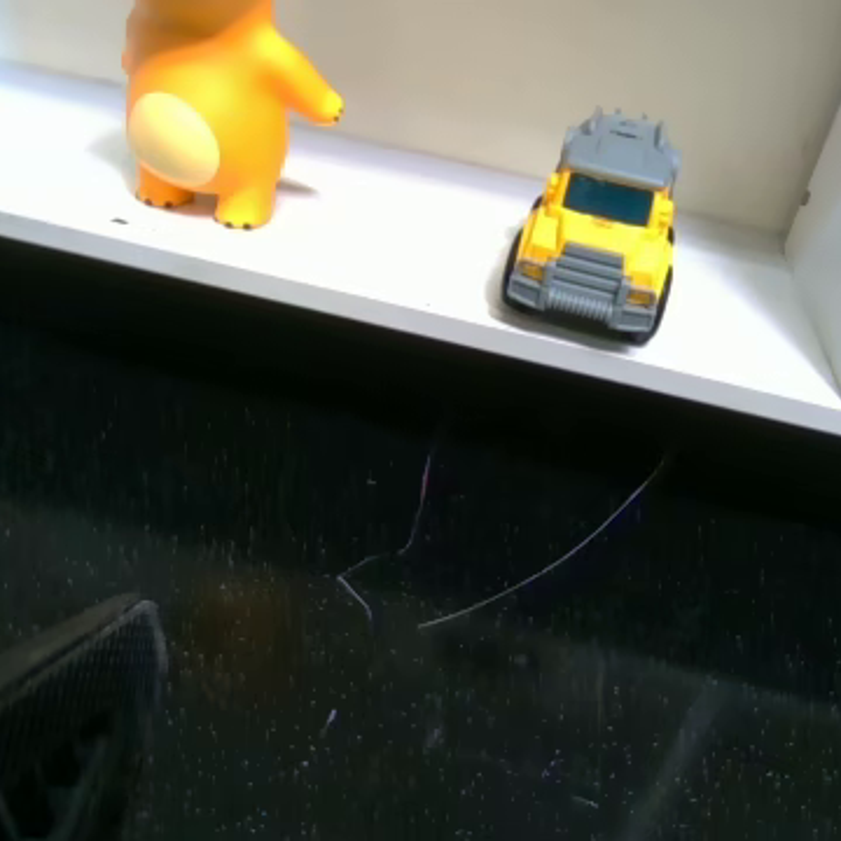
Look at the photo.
Question: Suppose someone pokes the yellow truck so it slides left in the picture; does it go toward the centre or away from the centre of the frame?
Answer: toward the centre

Question: Suppose the yellow truck and a cup placed at the exact middle of the image trade positions. Which way does the yellow truck travel, left or right?
Answer: left

